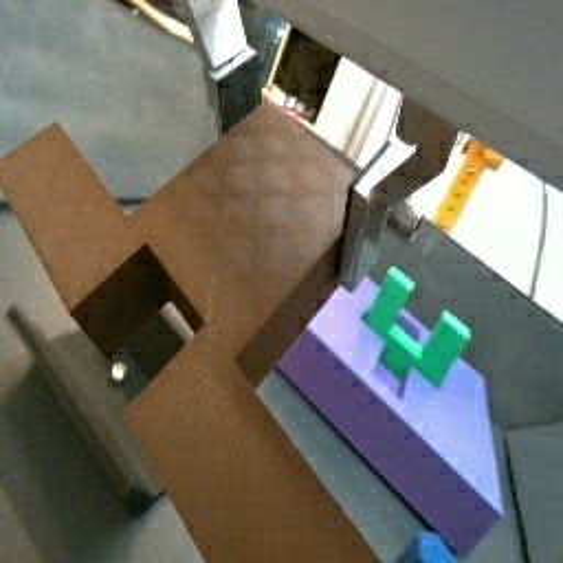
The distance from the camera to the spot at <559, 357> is 49.9 centimetres.
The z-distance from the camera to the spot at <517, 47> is 5.3 centimetres.
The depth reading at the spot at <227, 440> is 9.2 centimetres.
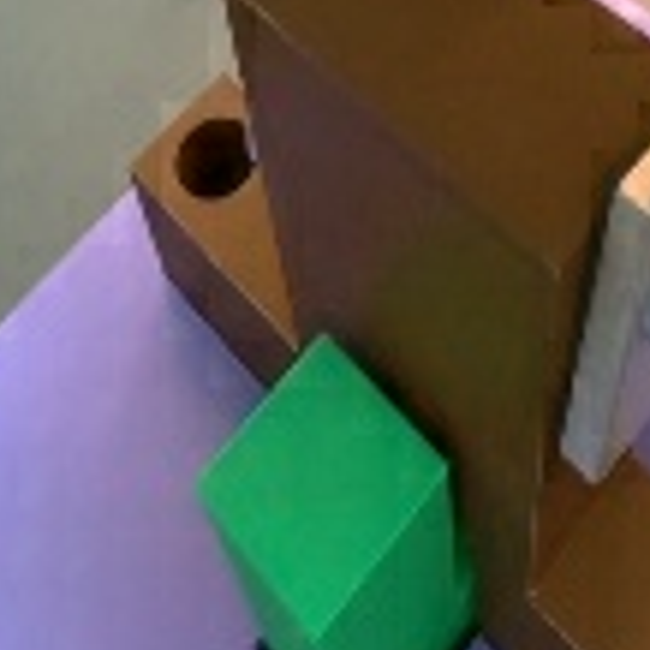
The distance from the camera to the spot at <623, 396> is 12.9 centimetres.
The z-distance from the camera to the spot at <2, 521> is 22.0 centimetres.
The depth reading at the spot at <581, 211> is 11.7 centimetres.
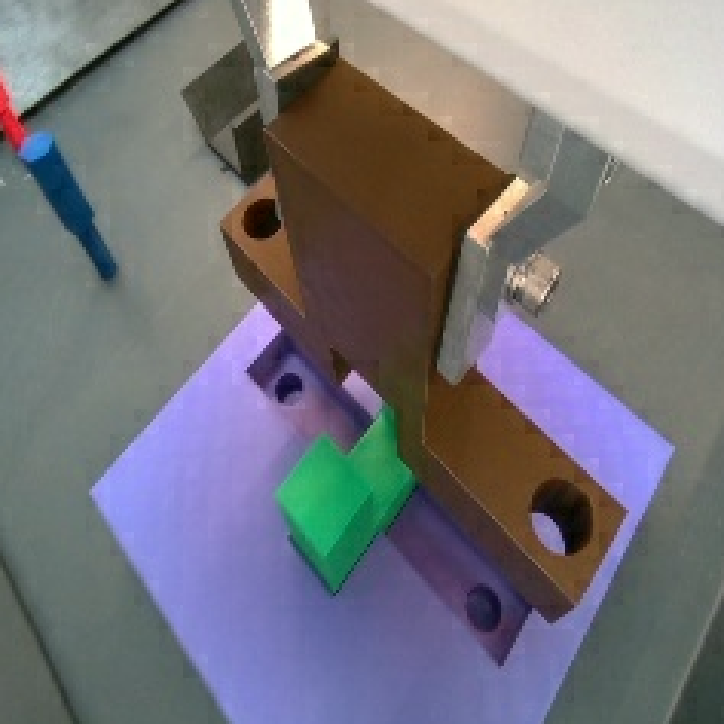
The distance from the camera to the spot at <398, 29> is 50.7 centimetres.
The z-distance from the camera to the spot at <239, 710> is 21.9 centimetres.
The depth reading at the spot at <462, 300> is 12.5 centimetres.
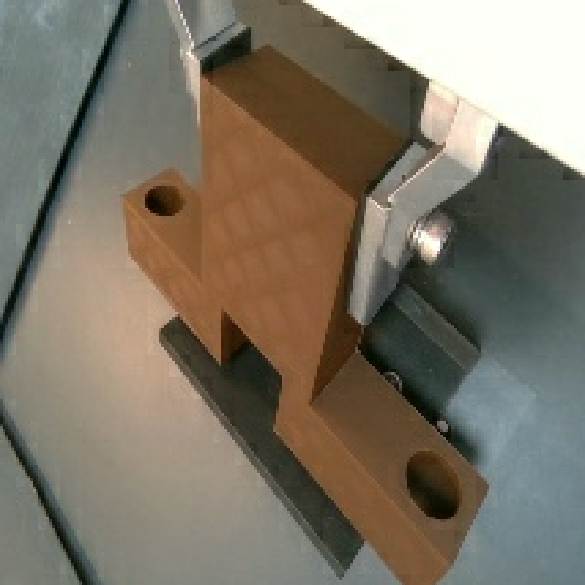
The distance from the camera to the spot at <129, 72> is 27.7 centimetres.
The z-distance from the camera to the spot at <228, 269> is 15.9 centimetres.
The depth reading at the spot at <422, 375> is 19.1 centimetres.
